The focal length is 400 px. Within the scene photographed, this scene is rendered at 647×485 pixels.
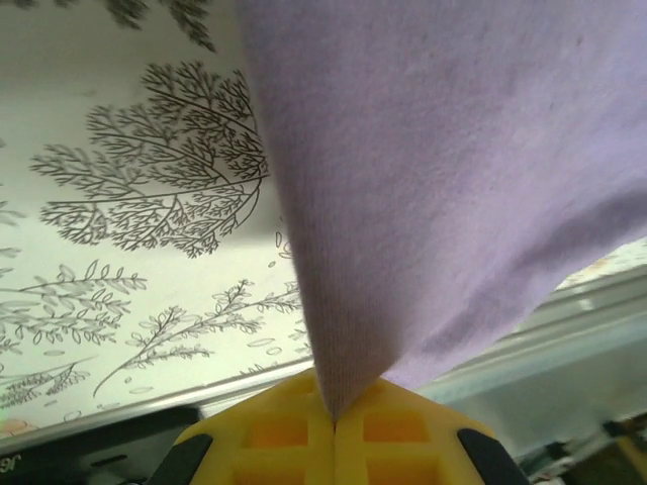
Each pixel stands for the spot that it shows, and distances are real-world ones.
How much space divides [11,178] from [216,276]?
2.47 inches

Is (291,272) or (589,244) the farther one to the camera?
(589,244)

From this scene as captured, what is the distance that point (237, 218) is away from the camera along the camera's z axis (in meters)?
0.120

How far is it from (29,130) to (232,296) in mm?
80

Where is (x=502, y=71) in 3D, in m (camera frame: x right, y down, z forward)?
(0.046, -0.045, 0.102)

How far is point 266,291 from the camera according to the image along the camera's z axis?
0.487ft

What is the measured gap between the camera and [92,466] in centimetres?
18.9

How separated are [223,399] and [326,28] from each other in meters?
0.181

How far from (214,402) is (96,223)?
0.129 metres

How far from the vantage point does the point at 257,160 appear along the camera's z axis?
0.107 metres

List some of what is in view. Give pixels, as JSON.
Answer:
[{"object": "cloth", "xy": [445, 163]}]

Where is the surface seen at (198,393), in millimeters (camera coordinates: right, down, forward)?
(-62, 72, 188)

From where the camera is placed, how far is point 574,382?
0.401m

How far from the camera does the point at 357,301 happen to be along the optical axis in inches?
3.65

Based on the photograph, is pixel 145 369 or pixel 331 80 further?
pixel 145 369

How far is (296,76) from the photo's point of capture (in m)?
0.083

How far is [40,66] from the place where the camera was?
0.077 m
